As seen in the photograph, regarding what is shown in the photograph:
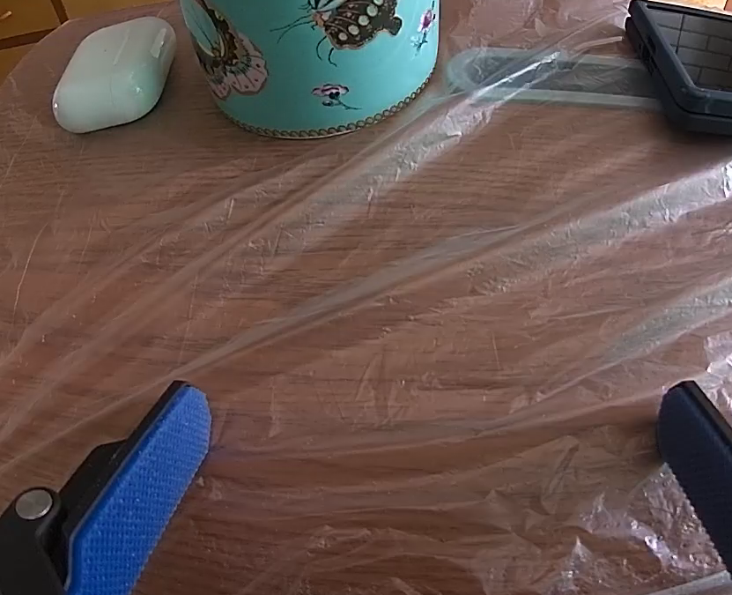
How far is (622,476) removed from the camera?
0.332 ft

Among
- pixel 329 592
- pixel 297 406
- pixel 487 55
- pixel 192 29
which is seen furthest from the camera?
pixel 487 55

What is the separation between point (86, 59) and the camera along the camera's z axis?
0.167 m

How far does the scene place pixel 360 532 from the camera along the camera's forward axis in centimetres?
10.3

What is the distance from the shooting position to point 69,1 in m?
1.080

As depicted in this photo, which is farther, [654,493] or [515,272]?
[515,272]

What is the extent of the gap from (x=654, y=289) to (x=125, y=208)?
0.150m

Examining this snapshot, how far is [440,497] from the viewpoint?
105mm

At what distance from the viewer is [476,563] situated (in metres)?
0.097

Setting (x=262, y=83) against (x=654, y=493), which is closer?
(x=654, y=493)

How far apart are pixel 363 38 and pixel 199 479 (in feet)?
0.378

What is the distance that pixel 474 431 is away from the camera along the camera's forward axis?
0.363 ft

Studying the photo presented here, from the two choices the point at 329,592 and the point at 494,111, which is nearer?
the point at 329,592

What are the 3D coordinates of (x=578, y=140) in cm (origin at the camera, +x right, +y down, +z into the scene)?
(6.3, -4.6, 14.8)

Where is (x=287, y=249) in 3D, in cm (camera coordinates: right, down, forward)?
(-2.0, -1.2, 13.8)

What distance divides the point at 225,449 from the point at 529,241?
0.290 ft

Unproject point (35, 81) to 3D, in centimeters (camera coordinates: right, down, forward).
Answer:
(-15.3, -9.1, 19.8)

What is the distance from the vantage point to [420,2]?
0.133 metres

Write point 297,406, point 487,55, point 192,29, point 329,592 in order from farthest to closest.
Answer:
point 487,55
point 192,29
point 297,406
point 329,592

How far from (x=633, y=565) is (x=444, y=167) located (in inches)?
4.42

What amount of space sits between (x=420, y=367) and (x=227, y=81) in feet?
0.322

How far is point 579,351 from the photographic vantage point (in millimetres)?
116

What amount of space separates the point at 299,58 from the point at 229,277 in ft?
0.196
